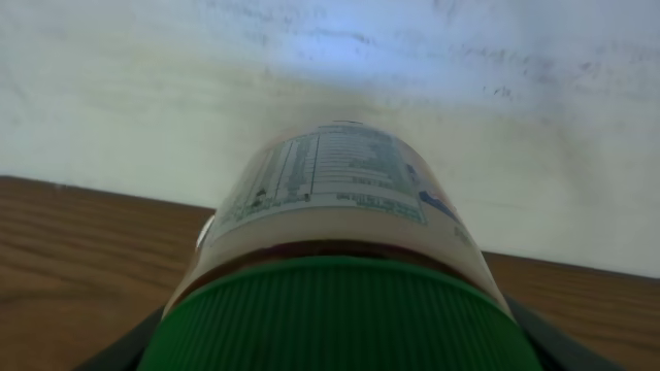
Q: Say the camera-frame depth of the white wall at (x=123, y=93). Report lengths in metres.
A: approximately 0.163 metres
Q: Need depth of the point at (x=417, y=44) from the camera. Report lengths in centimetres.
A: approximately 13.1 centimetres
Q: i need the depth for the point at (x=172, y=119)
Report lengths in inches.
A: approximately 6.8 inches
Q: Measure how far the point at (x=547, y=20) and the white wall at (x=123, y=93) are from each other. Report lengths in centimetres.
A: approximately 18.5 centimetres
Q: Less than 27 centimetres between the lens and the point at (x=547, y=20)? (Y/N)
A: Y
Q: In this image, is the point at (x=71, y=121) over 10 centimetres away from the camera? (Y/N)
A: Y
